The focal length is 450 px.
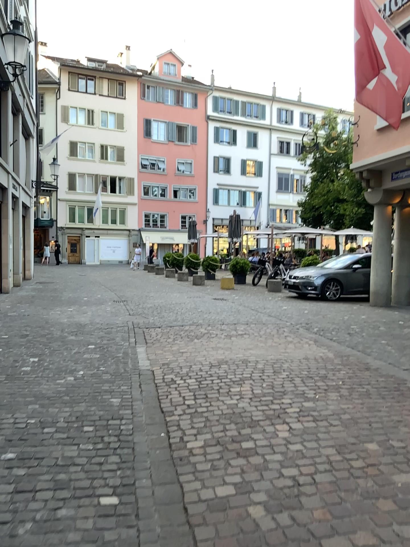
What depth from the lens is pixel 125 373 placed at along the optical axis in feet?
15.8

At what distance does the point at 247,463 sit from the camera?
2811 mm

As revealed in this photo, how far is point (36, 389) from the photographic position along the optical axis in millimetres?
4254

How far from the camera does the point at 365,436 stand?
3.20 meters

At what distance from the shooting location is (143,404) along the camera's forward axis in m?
3.95

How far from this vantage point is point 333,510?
2283mm

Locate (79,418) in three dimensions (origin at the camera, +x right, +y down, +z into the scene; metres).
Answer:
(-0.98, 1.19, 3.57)

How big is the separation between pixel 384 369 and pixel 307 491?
2.84 metres

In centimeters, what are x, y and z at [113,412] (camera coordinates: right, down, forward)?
(-75, 119, 373)

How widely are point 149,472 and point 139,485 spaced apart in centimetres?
16

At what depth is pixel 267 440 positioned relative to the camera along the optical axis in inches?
124

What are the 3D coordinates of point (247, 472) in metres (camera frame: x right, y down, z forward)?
(0.26, 1.22, 2.70)

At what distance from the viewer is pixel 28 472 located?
106 inches

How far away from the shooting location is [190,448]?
3.05 m
